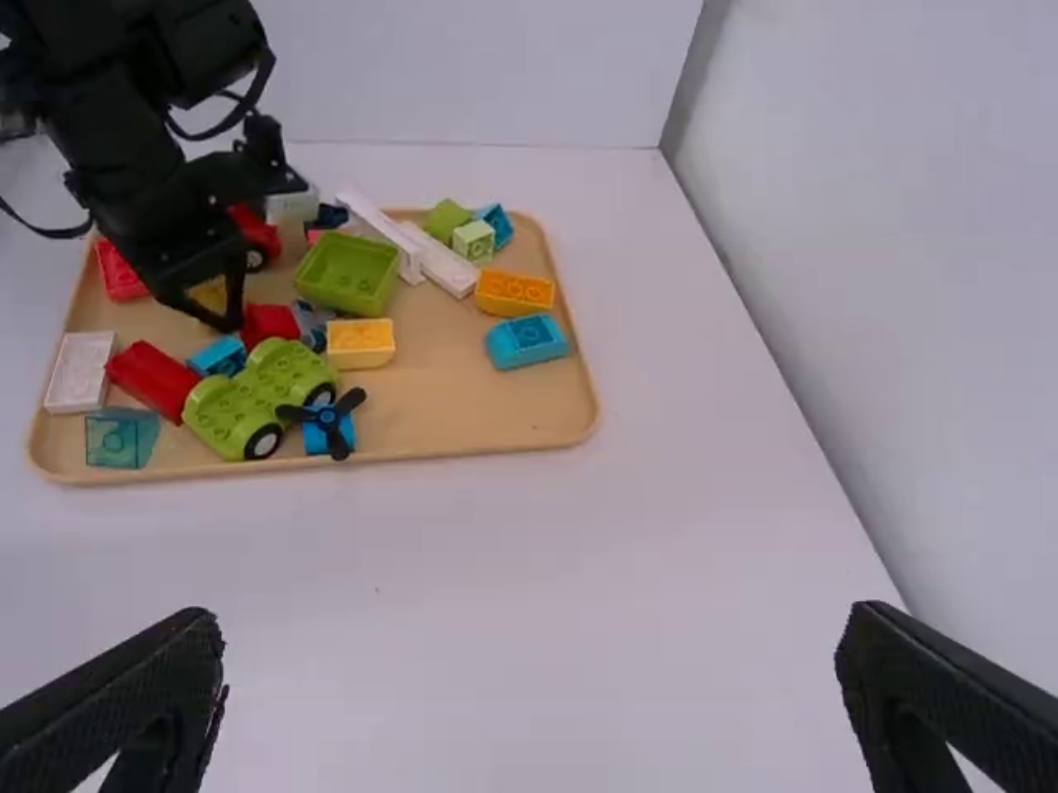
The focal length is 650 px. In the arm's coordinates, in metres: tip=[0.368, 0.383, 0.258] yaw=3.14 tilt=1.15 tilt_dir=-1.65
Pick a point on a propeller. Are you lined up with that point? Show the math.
Propeller: pixel (328, 427)
Going straight down, the gripper lands: below the image
Offset right in the image ≈ -0.094 m
Offset up in the image ≈ 0.227 m
Image right, in the arm's axes = (cos(yaw), sin(yaw)) = (cos(3.14), sin(3.14)) = (-1.000, 0.002)
Image up, in the arm's axes = (-sin(yaw), cos(yaw)) = (-0.002, -1.000)
Move = offset right × image right + offset up × image up = -0.094 × (-1.000, 0.002) + 0.227 × (-0.002, -1.000) = (0.094, -0.227) m
Goal = tip + move = (0.368, 0.383) + (0.094, -0.227) = (0.462, 0.156) m
Distance to move = √(0.094² + (-0.227)²) = 0.246 m
Lined up (within 0.02 m)? 0.246 ≥ 0.02, so no
